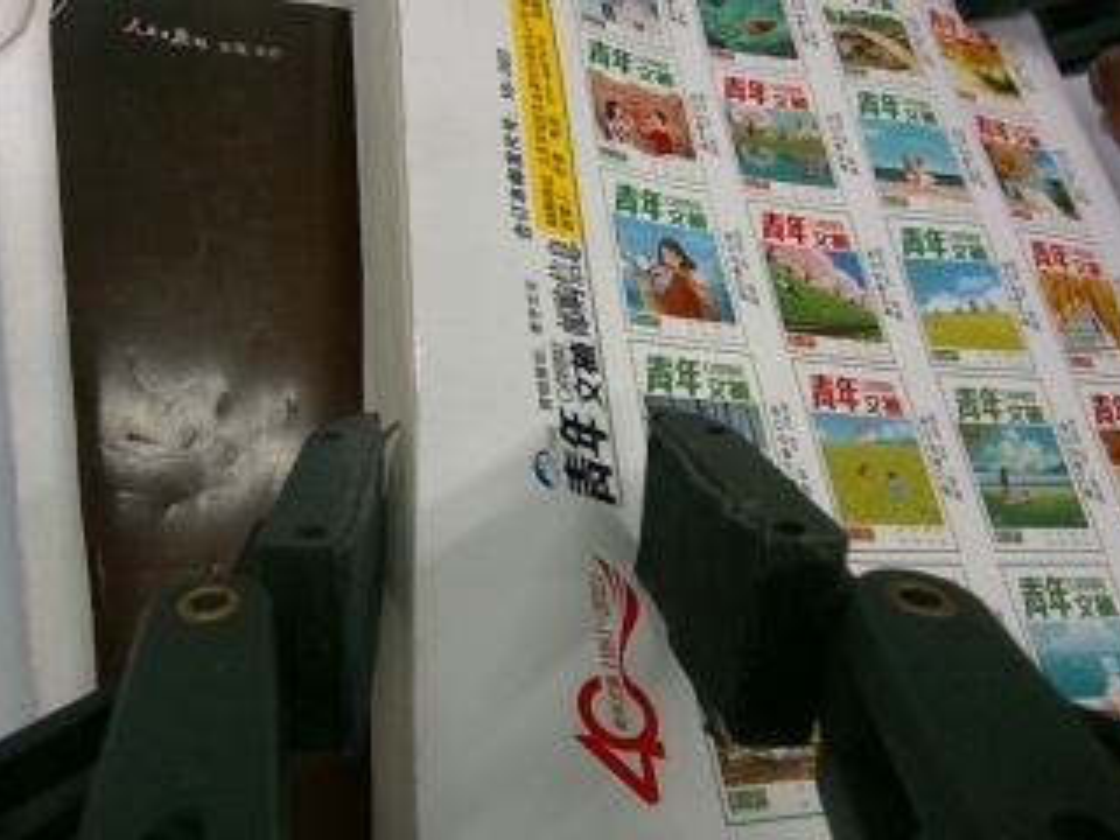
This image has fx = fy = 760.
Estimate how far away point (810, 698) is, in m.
0.074
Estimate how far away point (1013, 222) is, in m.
0.198
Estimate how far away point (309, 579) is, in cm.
6.9
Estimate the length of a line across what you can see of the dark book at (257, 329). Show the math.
Actual size: about 5.0 cm
Edges: (72, 340), (358, 324)
Size in pixels = sqrt((358 - 72)^2 + (340 - 324)^2) = 286 px
